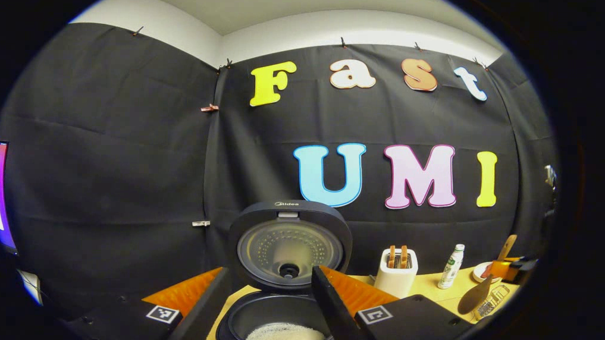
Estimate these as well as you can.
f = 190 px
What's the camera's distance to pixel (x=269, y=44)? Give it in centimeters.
about 107.0 centimeters
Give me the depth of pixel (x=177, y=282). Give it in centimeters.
about 64.1 centimeters
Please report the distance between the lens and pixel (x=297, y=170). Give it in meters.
about 0.895 meters
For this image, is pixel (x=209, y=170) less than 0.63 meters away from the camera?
no
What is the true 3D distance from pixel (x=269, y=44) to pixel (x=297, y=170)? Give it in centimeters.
about 105.8 centimeters
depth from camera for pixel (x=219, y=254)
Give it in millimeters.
about 914 millimeters
